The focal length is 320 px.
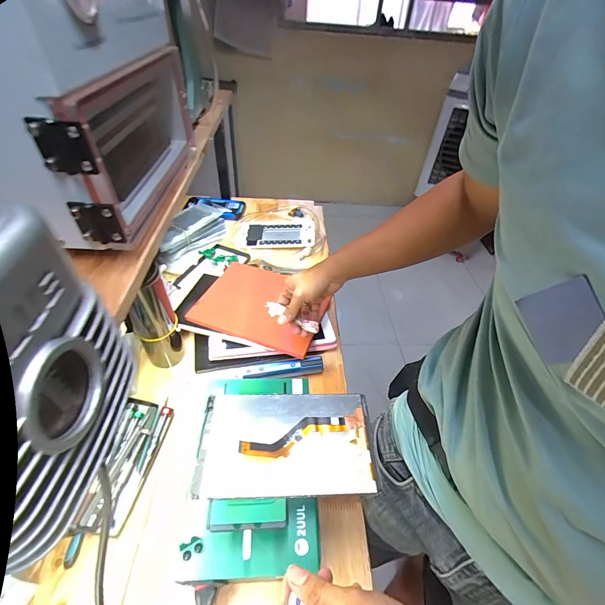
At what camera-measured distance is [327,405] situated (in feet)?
1.327

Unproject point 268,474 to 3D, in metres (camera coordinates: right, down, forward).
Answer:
(-0.037, 0.187, 0.349)

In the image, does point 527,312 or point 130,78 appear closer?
point 527,312

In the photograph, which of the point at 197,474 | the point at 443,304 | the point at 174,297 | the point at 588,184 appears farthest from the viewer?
the point at 443,304

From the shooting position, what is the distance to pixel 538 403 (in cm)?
21.4

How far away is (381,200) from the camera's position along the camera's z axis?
7.824ft

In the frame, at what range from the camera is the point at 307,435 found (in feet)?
1.248

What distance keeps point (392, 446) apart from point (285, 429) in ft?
0.466

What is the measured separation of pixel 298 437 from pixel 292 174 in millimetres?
1826

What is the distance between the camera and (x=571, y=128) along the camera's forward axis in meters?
0.157

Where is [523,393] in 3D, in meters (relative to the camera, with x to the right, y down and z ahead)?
(0.153, 0.062, 0.222)

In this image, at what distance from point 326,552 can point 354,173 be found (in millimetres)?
2024

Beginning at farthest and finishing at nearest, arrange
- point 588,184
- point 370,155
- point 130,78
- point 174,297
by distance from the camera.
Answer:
point 370,155
point 174,297
point 130,78
point 588,184

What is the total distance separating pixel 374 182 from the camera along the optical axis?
7.287 ft

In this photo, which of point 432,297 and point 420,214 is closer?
point 420,214

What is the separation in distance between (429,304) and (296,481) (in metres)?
1.279

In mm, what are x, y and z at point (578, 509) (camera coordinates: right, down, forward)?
(169, 126, 196)

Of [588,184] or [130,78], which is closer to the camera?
[588,184]

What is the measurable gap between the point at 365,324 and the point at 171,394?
1056 mm

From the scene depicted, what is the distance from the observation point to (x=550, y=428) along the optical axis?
0.683ft

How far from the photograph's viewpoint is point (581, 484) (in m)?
0.195

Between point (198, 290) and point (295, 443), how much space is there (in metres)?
0.414

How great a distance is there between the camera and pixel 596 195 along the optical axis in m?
0.151
